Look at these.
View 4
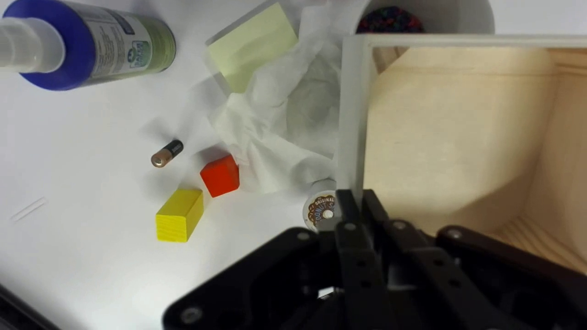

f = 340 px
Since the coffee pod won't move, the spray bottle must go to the right in the image to meet it.
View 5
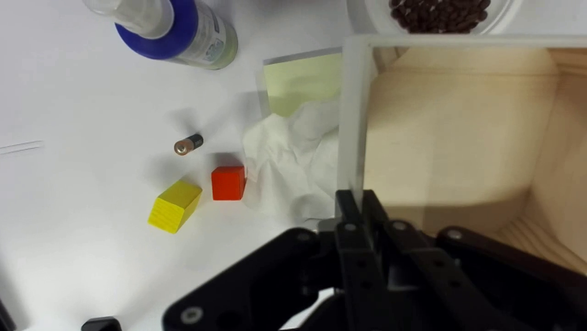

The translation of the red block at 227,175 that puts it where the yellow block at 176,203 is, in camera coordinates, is 43 millimetres left, 25 millimetres down and 20 millimetres back.
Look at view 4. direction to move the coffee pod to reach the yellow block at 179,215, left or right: left
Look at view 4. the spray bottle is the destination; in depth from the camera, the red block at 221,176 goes closer
